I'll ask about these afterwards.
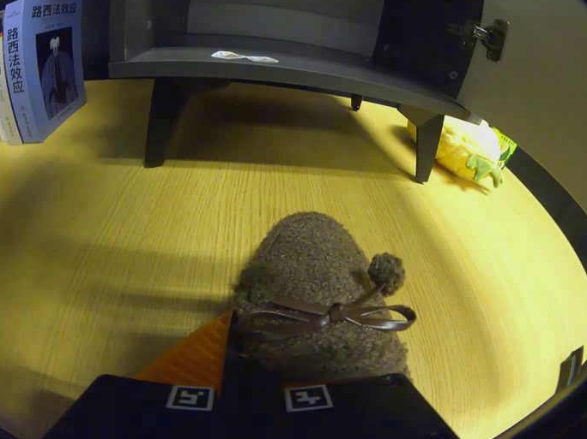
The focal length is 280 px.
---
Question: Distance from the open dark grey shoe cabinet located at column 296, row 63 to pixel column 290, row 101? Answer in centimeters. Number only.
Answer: 28.2

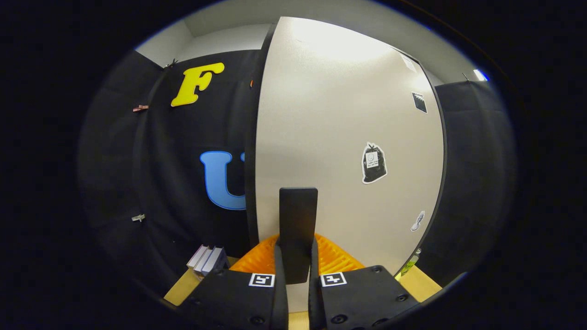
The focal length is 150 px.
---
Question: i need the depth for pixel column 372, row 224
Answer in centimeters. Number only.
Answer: 16.4

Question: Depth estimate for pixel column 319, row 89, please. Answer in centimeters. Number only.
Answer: 14.3

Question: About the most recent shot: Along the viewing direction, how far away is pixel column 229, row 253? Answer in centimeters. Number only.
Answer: 61.3

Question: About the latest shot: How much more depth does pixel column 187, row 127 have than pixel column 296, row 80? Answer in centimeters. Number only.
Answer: 42.4

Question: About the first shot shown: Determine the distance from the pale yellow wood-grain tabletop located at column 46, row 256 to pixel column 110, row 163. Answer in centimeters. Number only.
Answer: 14.1

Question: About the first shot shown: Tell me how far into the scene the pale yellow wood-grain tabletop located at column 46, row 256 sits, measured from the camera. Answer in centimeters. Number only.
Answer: 15.3

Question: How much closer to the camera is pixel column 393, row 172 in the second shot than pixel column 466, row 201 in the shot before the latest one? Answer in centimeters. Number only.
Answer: 17.5

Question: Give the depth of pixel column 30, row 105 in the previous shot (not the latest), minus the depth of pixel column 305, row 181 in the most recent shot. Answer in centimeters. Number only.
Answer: 5.6

